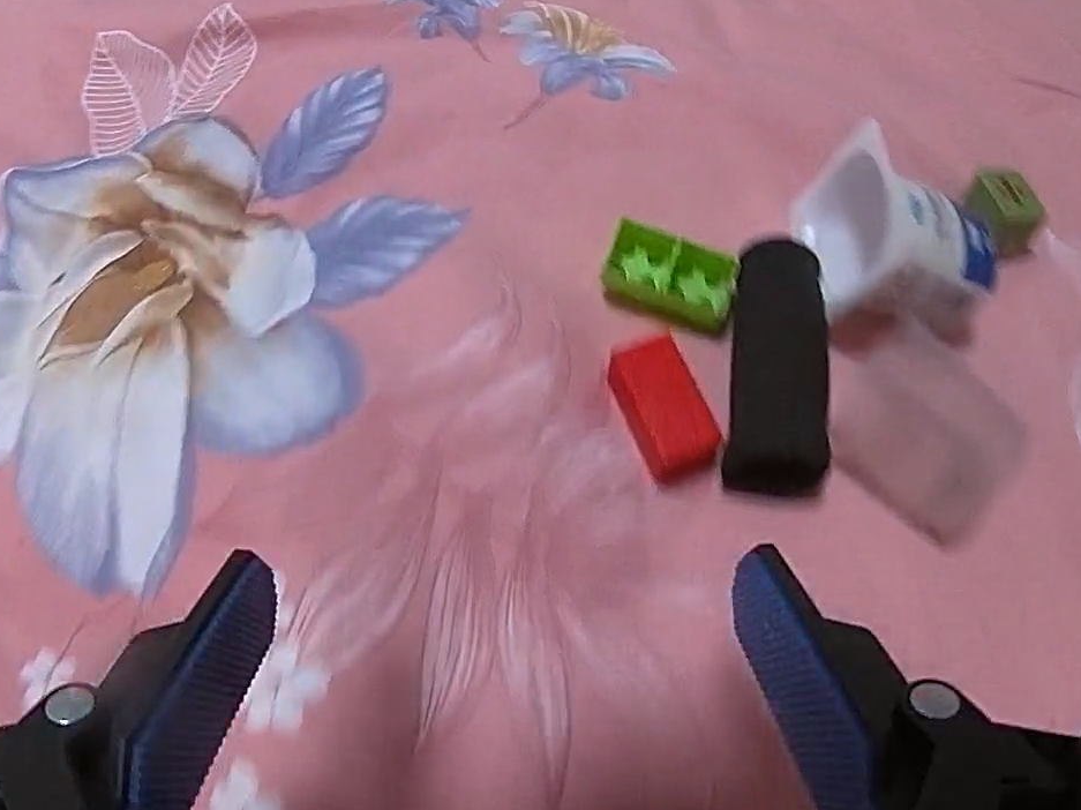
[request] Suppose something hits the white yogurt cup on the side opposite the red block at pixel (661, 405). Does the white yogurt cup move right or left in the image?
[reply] Left.
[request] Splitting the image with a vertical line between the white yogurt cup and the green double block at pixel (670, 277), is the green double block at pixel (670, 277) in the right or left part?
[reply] Left.
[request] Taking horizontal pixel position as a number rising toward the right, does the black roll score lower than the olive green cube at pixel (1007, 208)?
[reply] Yes.
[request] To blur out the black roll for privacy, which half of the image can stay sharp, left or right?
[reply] Left.
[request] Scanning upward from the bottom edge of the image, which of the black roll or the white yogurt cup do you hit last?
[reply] The white yogurt cup.
